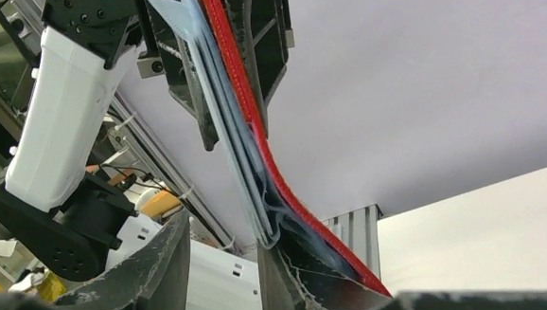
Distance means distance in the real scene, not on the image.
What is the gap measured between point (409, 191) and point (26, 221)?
57.5 centimetres

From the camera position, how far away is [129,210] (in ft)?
1.37

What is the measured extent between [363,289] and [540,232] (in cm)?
53.9

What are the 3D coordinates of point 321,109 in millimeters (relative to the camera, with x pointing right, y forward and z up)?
(72, 655, 70)

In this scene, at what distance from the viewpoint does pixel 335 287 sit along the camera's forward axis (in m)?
0.08

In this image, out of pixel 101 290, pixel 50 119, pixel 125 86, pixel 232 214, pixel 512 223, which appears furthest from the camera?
pixel 232 214

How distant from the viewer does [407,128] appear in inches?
25.59

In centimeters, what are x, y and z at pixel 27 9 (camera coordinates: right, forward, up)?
(-38.6, 60.9, 22.8)

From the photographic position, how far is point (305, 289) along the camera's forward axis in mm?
79

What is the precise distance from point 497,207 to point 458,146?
4.24 inches

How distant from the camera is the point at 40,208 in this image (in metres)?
0.36

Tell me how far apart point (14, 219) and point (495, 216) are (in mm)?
581

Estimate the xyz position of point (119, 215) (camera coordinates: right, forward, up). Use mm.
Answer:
(-161, 410, -63)

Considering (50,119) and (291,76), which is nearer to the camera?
(50,119)

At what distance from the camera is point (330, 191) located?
0.73m

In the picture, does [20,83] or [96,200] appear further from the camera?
[20,83]

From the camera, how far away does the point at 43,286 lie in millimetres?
3000

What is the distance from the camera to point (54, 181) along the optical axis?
0.35 metres

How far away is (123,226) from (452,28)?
48.0 cm

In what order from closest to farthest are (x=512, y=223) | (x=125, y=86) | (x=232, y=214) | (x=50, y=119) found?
(x=50, y=119) → (x=512, y=223) → (x=125, y=86) → (x=232, y=214)

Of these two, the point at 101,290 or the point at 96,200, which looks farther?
the point at 96,200

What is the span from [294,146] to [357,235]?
0.18 m

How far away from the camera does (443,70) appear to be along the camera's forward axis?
1.955 feet
